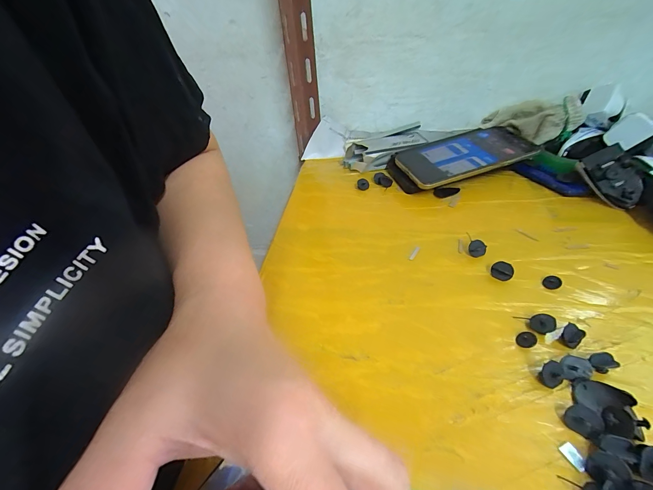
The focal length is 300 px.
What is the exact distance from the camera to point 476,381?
20.9cm

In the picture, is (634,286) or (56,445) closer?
(56,445)

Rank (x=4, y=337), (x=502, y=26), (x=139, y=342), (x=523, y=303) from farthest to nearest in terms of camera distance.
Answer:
(x=502, y=26), (x=523, y=303), (x=139, y=342), (x=4, y=337)

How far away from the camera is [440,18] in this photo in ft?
1.306

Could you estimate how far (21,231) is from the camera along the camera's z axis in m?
0.127

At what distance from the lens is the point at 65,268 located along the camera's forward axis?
13.8cm

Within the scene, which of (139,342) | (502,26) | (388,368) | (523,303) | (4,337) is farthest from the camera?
(502,26)

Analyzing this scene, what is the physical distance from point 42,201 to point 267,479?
146 mm

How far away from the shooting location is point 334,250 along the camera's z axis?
1.068 ft

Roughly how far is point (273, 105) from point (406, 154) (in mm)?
241

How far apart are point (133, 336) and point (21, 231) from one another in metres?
0.067

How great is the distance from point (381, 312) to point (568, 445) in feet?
0.458

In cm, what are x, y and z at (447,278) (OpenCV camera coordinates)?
(11.5, 3.1, 28.1)

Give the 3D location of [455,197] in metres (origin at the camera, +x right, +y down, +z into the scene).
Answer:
(0.164, -0.060, 0.377)

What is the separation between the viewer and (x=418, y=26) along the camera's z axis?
426mm

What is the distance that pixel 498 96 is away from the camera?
432 millimetres

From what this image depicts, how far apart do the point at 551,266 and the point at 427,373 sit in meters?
0.168

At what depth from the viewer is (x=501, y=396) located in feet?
0.657

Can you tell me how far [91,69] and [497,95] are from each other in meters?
0.482

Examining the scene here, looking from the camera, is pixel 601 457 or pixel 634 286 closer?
pixel 601 457

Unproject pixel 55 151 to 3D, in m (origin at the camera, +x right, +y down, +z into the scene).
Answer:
(-0.119, -0.041, 0.130)

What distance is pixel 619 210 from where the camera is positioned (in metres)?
0.329

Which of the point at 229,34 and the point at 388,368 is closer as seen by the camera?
the point at 388,368
